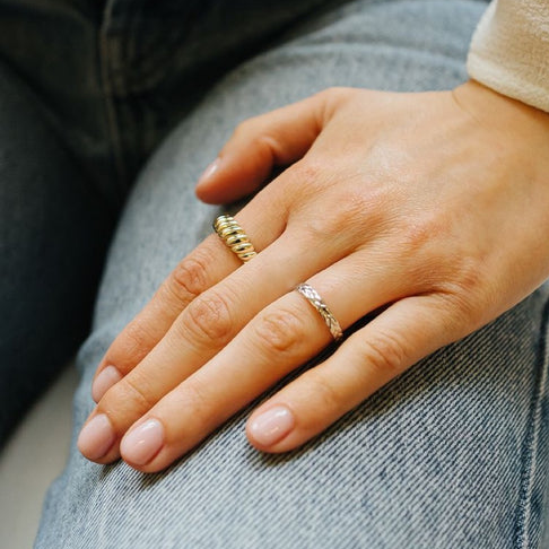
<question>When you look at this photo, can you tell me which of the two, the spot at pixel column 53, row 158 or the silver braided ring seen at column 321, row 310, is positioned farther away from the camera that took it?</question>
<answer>The spot at pixel column 53, row 158, it's more distant.</answer>
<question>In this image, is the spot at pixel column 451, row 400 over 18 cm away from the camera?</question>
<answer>Yes</answer>
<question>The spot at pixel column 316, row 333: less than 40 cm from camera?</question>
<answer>Yes</answer>
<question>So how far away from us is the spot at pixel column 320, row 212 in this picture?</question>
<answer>It's 30.1 cm away.</answer>
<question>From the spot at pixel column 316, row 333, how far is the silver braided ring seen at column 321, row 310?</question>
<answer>Best guess: 0.7 cm.</answer>
